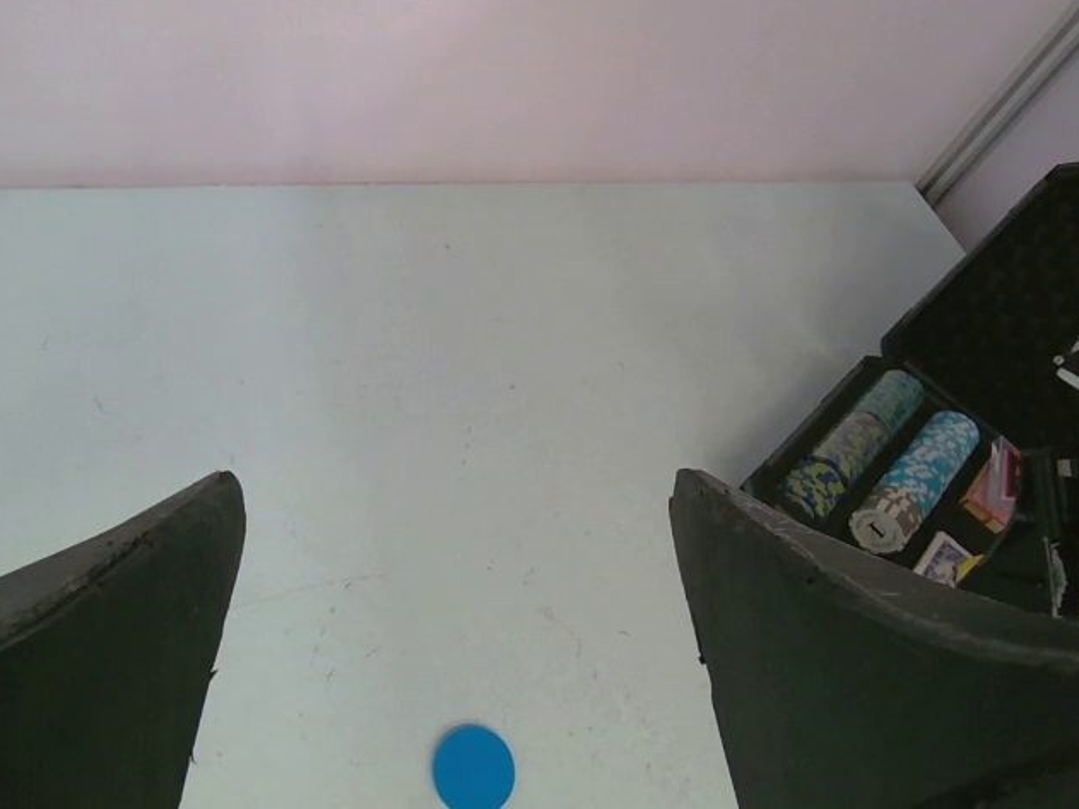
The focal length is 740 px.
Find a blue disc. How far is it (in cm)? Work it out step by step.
Location: (472, 753)
Edge pixels: (433, 767), (513, 767)
Span in the image = 513 − 433 = 80 px
Physical span ≈ 4.9 cm
Depth = focal length × physical span / span in the image = 740 × 4.9 / 80 = 45.3 cm
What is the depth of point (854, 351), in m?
0.704
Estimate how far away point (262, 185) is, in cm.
68.4
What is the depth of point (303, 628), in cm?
47.4
